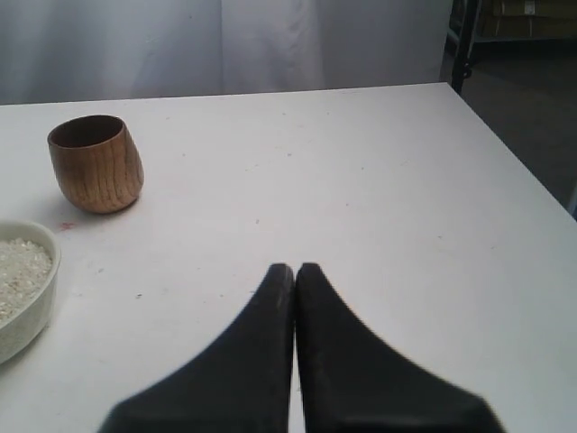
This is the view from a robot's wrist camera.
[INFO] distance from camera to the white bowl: 30.4 centimeters
